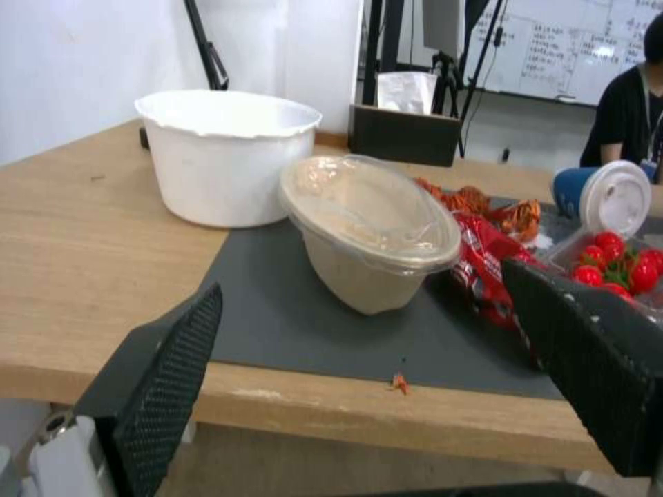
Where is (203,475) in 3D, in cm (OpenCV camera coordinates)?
(-37.5, 49.8, 99.3)

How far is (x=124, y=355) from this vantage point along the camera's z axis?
7.8 centimetres

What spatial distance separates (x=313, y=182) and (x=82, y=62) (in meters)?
0.73

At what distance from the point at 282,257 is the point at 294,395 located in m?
0.15

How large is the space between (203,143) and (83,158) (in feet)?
1.04

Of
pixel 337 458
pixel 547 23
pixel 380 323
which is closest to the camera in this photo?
pixel 380 323

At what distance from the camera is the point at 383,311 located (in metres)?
0.30

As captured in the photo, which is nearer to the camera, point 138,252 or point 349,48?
point 138,252

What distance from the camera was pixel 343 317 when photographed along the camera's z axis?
291mm

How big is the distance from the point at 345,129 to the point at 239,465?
0.81 meters

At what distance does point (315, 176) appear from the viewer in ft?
1.22

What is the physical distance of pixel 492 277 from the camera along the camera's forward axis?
0.29 m

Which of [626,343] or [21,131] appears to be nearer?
[626,343]

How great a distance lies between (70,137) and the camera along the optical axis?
2.692 feet

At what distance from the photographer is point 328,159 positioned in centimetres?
39.8

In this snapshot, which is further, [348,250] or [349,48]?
[349,48]

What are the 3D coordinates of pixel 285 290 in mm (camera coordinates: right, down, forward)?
(-41, 26, 314)

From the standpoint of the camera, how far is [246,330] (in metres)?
0.27

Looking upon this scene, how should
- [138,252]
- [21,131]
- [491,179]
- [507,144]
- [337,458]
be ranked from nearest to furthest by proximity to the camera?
[138,252] → [491,179] → [21,131] → [337,458] → [507,144]

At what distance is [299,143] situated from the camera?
1.265 feet

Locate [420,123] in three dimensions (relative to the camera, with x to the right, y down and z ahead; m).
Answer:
(0.190, -0.202, 0.700)

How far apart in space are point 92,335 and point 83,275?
0.08 metres
